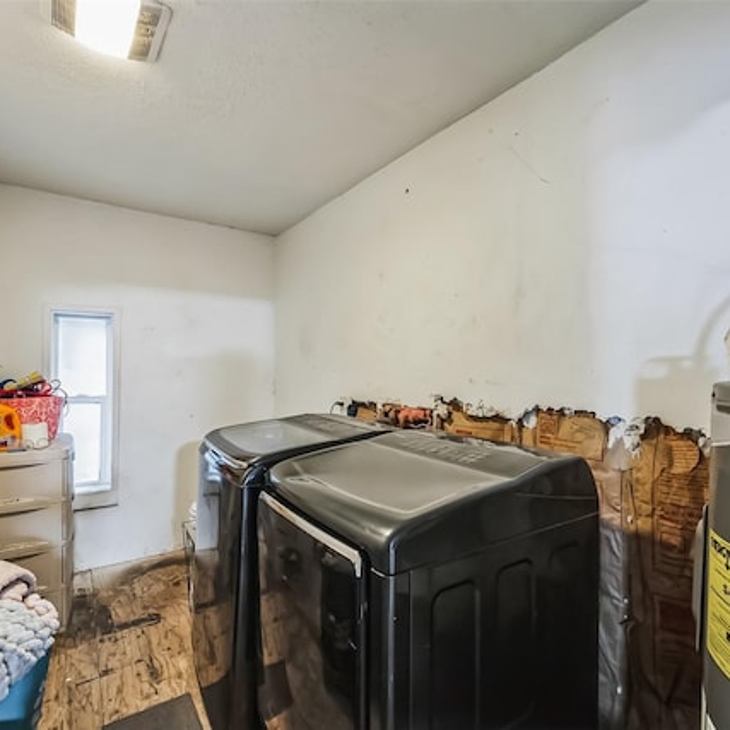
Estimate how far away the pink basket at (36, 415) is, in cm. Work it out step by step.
Edges: (0, 400), (64, 400)
True size: about 34.6 cm
Apparent size = 64 - 0 = 64 px
Focal length: about 450 px
Depth = focal length * true size / apparent size = 450 * 34.6 / 64 = 243.3 cm
